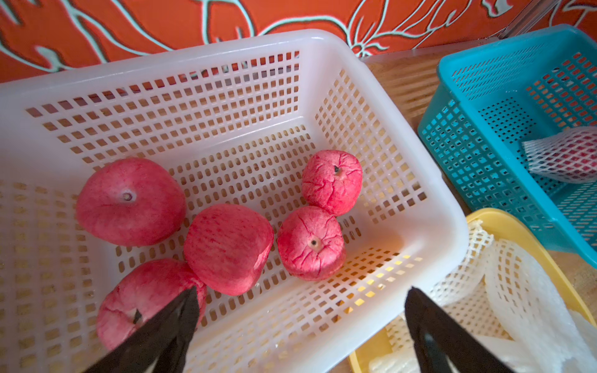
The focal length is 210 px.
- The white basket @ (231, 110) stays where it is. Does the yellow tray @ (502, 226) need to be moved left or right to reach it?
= left
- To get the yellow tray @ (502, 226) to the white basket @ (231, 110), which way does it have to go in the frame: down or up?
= up
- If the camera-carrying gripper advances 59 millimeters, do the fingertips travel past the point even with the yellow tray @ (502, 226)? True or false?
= False.
